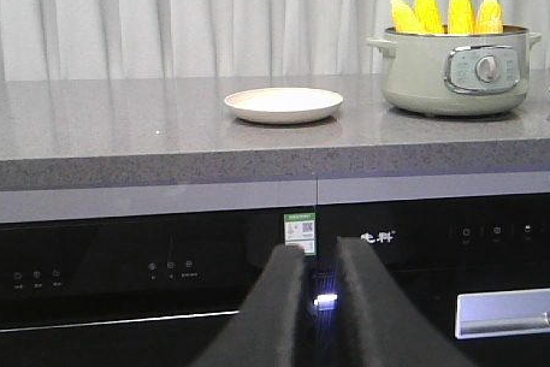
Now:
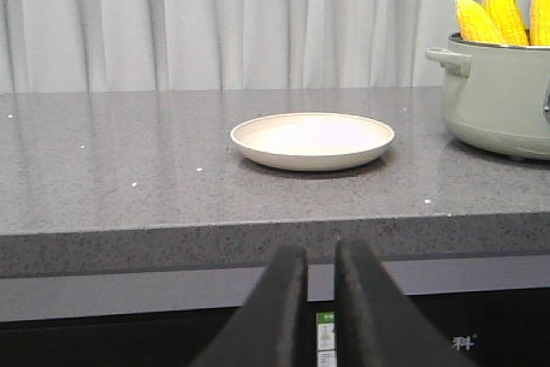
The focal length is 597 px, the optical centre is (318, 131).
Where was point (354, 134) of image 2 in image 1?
[314, 99]
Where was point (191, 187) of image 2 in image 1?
[197, 133]
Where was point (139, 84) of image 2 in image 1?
[149, 73]
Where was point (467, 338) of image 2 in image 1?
[388, 233]
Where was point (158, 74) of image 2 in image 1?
[165, 64]
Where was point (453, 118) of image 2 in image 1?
[386, 88]
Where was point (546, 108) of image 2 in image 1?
[445, 78]
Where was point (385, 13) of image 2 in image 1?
[348, 14]
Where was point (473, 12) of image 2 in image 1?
[403, 11]
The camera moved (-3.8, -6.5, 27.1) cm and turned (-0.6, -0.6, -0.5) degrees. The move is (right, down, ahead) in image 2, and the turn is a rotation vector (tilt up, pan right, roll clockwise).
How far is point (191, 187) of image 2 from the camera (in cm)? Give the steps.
In image 1: (197, 133)
Lens distortion: small
Without the rotation = (197, 133) rotated by (0.6, 0.6, 0.5) degrees = (204, 126)
Shift in y = 126 - 187 = -61 px
Pixels from centre = 126 - 131 = -5 px
Depth = (focal length · move down - pixels from centre · move ahead) / shift = (597 · (-6.5) - (-5) · 27.1) / (-61) = (-3880.5 - (-135.5)) / (-61) = -3745 / (-61) = 61.4 cm
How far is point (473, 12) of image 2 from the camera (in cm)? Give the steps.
In image 1: (403, 11)
Lens distortion: small
Without the rotation = (403, 11) rotated by (0.6, 0.6, 0.5) degrees = (411, 5)
Shift in x = 411 - 473 = -62 px
Pixels from centre = 411 - 318 = 93 px
Depth = (focal length · move right - pixels from centre · move ahead) / shift = (597 · (-3.8) - 93 · 27.1) / (-62) = (-2268.6 - 2520.3) / (-62) = -4788.9 / (-62) = 77.2 cm
